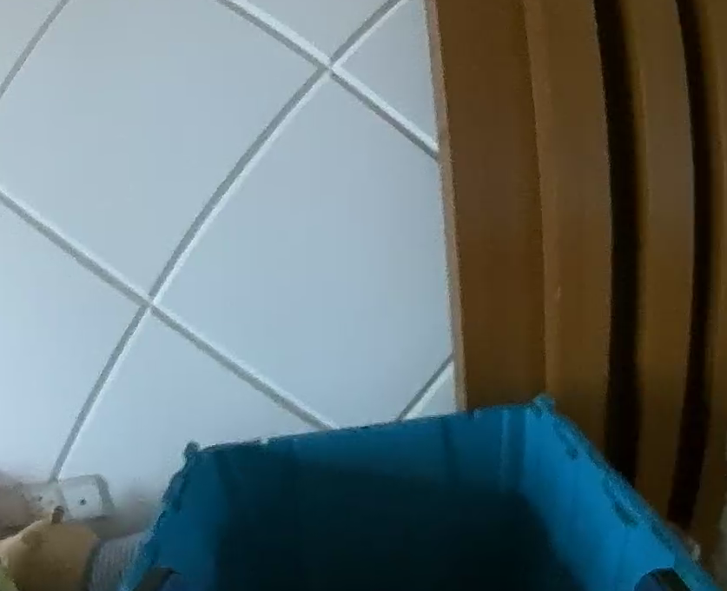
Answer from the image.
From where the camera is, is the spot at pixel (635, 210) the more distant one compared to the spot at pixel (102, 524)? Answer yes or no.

no

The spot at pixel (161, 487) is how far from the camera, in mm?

803mm

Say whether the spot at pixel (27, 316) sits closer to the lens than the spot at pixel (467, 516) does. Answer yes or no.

no

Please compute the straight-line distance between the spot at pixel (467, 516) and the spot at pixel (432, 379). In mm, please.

272mm

